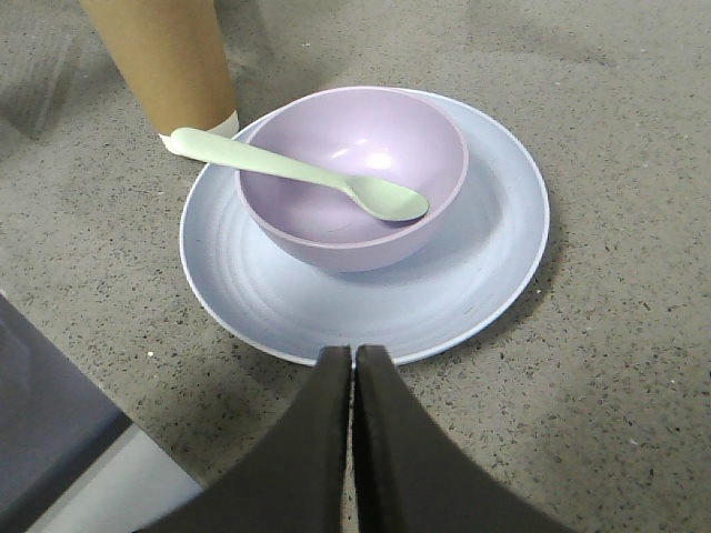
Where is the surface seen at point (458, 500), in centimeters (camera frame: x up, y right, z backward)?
(-2.9, 1.2, -6.5)

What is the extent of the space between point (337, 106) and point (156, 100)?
130mm

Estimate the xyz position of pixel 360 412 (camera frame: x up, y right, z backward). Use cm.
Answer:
(-2.9, 0.0, -9.8)

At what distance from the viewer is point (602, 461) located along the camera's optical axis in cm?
27.1

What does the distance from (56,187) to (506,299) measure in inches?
13.93

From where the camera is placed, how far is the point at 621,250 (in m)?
0.346

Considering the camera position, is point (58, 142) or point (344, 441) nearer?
point (344, 441)

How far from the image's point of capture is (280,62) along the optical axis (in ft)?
1.675

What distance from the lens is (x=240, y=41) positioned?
537 millimetres

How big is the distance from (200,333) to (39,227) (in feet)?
0.558

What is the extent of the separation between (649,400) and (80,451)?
0.306 meters

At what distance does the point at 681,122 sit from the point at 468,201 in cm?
18.0

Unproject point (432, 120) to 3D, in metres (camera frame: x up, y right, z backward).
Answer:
(0.084, 0.047, -0.352)

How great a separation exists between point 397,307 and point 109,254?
20.8 cm

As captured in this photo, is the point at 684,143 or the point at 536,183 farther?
the point at 684,143

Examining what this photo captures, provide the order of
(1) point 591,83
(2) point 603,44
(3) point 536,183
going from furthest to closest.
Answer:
(2) point 603,44 > (1) point 591,83 > (3) point 536,183

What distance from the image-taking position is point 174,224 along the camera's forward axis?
399mm

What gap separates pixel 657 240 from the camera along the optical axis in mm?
348

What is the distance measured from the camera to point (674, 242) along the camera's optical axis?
34.5 centimetres

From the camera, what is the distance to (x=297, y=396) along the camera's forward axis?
9.4 cm

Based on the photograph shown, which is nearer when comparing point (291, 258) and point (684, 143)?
point (291, 258)

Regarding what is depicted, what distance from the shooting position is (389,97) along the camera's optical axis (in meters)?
0.366

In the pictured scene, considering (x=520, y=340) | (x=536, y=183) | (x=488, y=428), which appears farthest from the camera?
(x=536, y=183)
